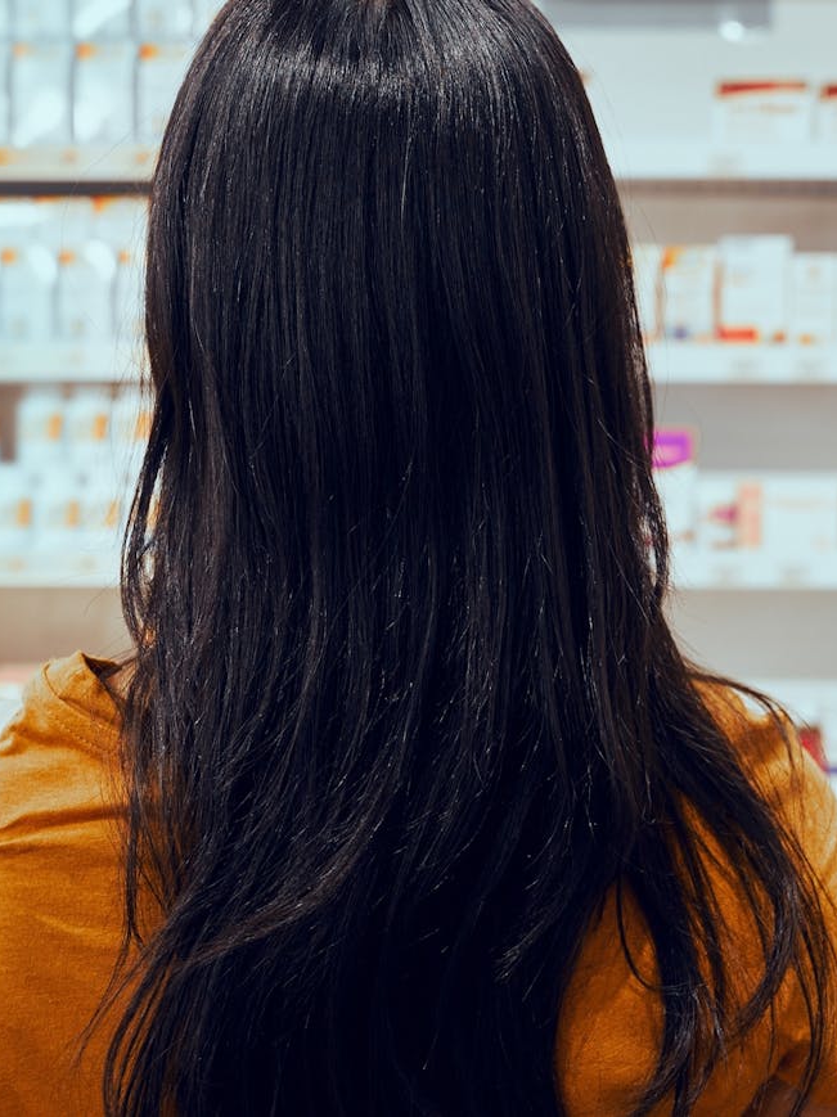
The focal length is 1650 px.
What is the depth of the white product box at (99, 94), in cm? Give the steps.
Opposite edges: (105, 41), (102, 146)
True size ≈ 16.8 cm
Size in the image = √((105 - 102)² + (146 - 41)²) = 105 px
Distance = focal length × true size / size in the image = 1650 × 16.8 / 105 = 264.0 cm
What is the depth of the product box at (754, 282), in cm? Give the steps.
Opposite edges: (754, 235), (754, 342)
True size ≈ 17.3 cm
Size in the image = 342 - 235 = 107 px
Distance = focal length × true size / size in the image = 1650 × 17.3 / 107 = 266.8 cm
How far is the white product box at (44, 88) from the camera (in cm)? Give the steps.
Opposite edges: (41, 42), (39, 146)
True size ≈ 16.7 cm
Size in the image = √((41 - 39)² + (146 - 42)²) = 104 px
Distance = focal length × true size / size in the image = 1650 × 16.7 / 104 = 265.0 cm
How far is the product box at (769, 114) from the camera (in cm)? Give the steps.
Opposite edges: (714, 110), (811, 110)
True size ≈ 16.0 cm
Size in the image = 811 - 714 = 97 px
Distance = focal length × true size / size in the image = 1650 × 16.0 / 97 = 272.2 cm
